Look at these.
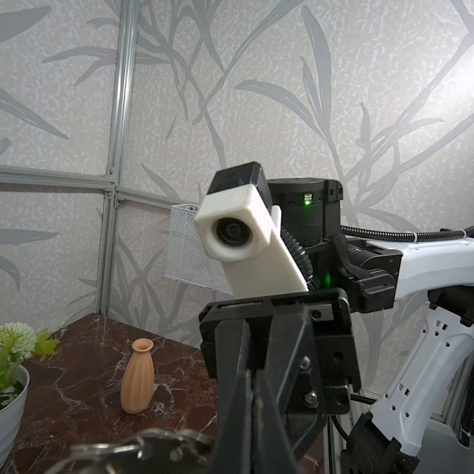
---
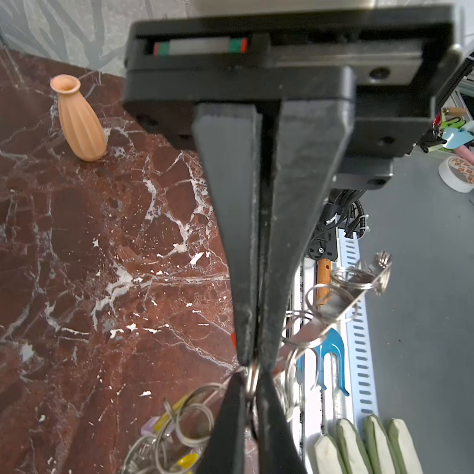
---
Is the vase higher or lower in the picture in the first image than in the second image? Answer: Lower
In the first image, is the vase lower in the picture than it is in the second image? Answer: Yes
